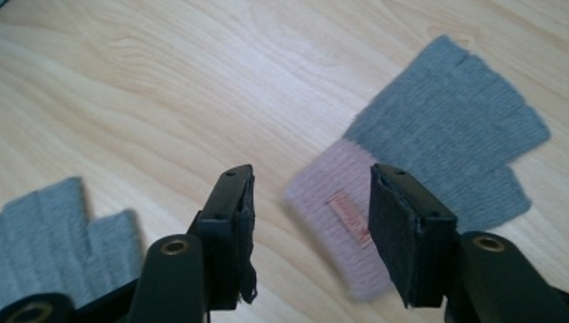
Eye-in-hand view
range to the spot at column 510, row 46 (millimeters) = 212
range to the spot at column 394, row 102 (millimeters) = 198
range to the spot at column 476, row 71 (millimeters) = 201
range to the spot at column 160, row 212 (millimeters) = 200
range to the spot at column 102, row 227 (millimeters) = 193
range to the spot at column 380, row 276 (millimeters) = 168
